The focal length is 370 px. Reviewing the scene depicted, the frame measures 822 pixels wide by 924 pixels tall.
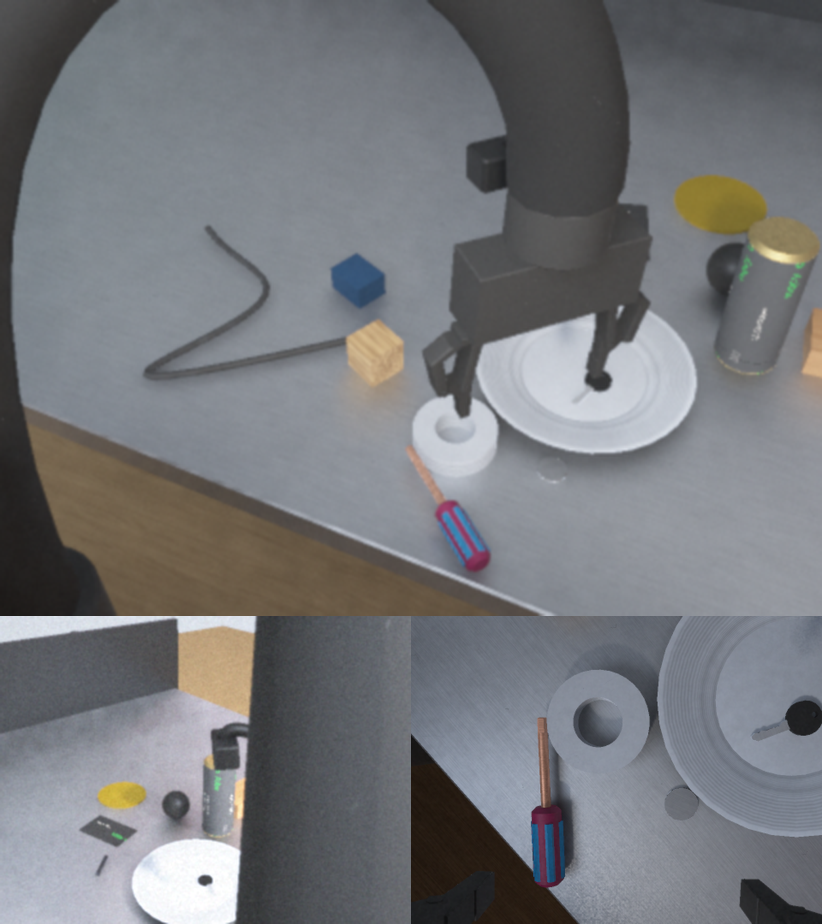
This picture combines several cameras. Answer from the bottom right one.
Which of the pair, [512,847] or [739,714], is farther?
[512,847]

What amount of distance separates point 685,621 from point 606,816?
0.14m

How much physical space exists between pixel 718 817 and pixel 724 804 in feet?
0.06

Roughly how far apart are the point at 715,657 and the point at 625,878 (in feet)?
0.54

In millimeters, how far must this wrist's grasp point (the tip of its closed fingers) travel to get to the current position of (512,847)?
150

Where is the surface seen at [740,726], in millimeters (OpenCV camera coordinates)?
(84, -30, 243)

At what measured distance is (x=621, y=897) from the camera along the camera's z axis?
0.869ft

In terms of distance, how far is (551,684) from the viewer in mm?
254

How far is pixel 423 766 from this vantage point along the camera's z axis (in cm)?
83.3

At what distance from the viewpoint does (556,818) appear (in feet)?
0.80

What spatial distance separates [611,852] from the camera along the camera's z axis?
262 millimetres

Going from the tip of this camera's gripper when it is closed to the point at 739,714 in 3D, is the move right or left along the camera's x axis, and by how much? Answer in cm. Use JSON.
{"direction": "right", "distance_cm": 8.2}

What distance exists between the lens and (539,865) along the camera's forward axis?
24.6 cm

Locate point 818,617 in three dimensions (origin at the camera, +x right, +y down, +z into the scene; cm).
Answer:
(13.1, -9.8, 23.3)

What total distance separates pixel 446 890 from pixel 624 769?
511 mm

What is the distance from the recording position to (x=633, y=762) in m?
0.26

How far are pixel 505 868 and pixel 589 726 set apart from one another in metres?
0.65

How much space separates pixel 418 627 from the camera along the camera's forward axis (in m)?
0.26

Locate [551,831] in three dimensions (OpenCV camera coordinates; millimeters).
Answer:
(-43, 40, 243)

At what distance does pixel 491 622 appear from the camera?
0.25m

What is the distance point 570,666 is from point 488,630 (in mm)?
62
